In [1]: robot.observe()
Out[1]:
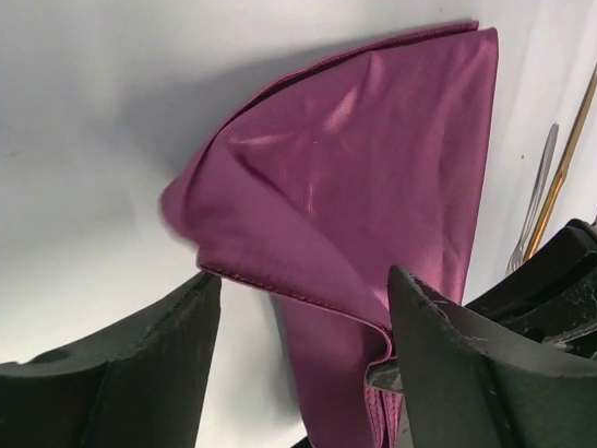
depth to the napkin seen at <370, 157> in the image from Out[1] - 22.7 centimeters
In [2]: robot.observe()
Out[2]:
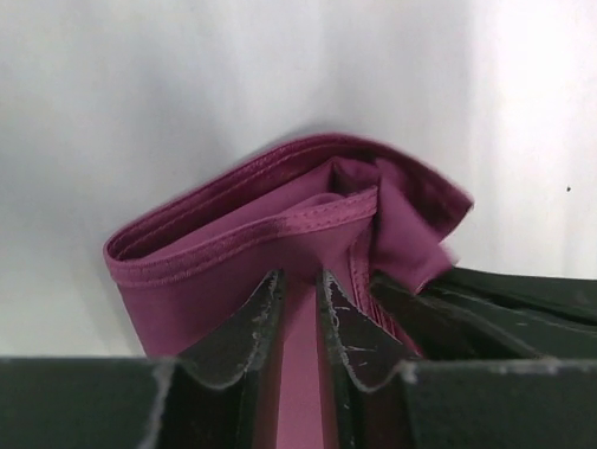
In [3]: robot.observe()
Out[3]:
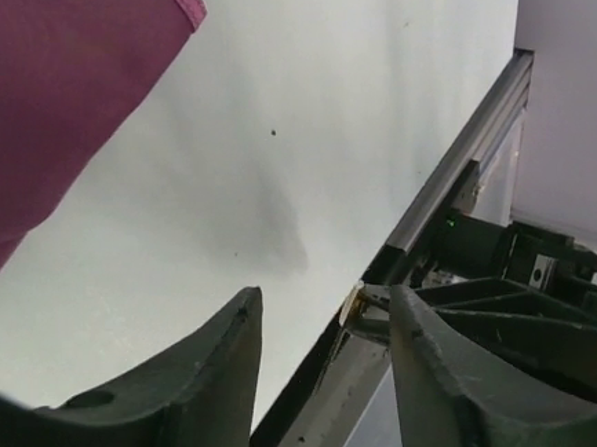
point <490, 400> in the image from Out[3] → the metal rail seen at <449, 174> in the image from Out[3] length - 49.3 centimeters
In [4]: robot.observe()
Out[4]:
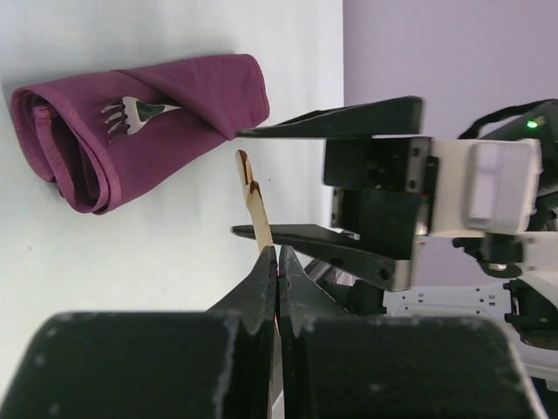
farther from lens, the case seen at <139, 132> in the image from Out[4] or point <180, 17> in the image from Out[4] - Point <180, 17> in the image from Out[4]
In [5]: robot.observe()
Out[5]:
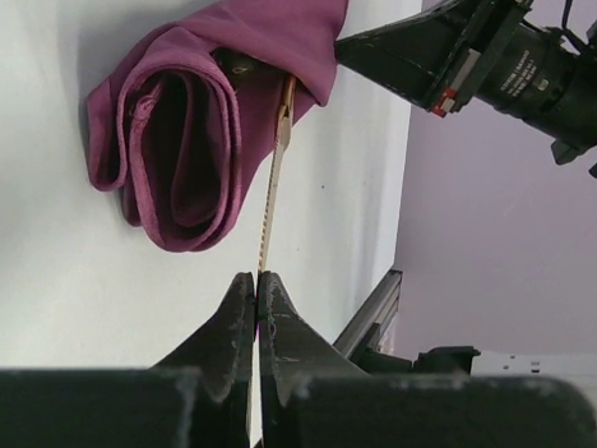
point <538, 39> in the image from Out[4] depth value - 70.8 centimeters
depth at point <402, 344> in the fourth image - 3.3 centimeters
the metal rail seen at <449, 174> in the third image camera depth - 54.1 centimeters
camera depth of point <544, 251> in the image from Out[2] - 27.4 centimeters
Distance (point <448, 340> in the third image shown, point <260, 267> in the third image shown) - 20.4 centimeters
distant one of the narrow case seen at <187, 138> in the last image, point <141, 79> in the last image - The narrow case seen at <187, 138> in the last image
